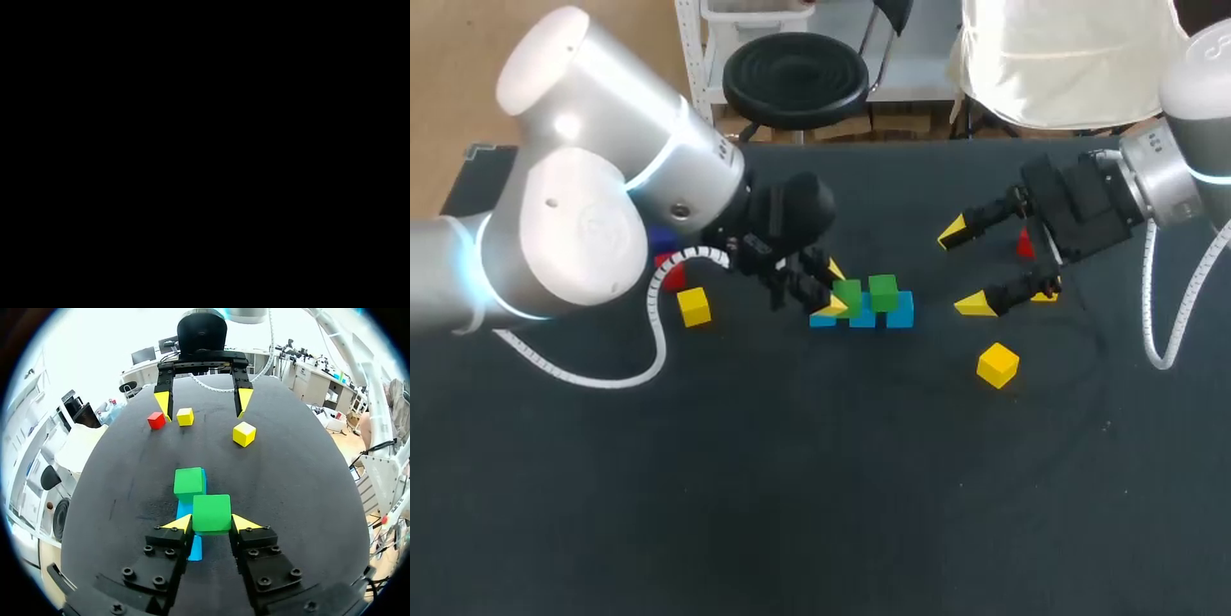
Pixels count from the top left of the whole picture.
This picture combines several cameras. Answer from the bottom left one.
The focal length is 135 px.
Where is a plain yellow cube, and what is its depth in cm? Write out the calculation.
Pixel: (243, 434)
Endpoints: (238, 444), (249, 424)
Size in the image = √((249 - 238)² + (444 - 424)²) = 23 px
True size ≈ 4.2 cm
Distance = focal length × true size / size in the image = 135 × 4.2 / 23 = 24.7 cm
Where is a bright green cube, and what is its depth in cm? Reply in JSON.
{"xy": [211, 512], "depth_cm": 10.4}
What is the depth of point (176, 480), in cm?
14.4
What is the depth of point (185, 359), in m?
0.154
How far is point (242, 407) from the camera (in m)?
0.155
